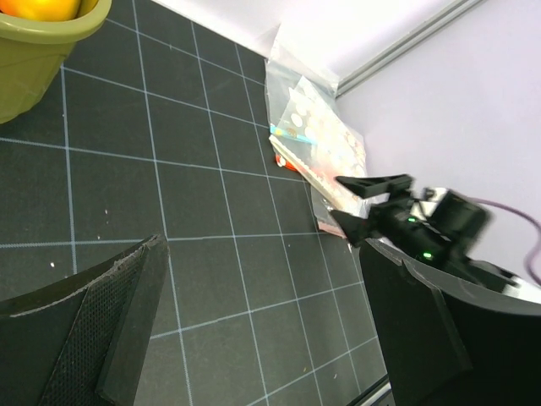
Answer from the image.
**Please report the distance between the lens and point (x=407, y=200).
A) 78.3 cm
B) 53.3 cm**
B

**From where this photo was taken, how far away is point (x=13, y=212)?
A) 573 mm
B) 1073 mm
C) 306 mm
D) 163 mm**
C

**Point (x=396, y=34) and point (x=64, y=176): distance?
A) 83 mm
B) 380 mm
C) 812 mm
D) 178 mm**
C

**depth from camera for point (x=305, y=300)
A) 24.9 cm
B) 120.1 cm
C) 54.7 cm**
C

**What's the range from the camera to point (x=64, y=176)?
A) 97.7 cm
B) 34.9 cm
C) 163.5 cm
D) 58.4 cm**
B

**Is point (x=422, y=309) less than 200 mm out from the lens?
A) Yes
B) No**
A

